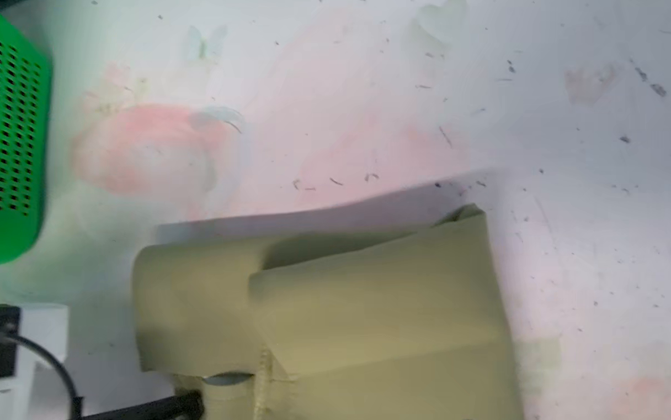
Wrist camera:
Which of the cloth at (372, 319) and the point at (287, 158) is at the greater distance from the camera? point at (287, 158)
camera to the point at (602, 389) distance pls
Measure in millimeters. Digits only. 203
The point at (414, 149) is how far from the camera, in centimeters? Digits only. 25.7
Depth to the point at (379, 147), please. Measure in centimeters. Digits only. 26.5
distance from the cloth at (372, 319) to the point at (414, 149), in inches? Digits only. 4.5
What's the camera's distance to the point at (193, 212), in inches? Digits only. 11.8
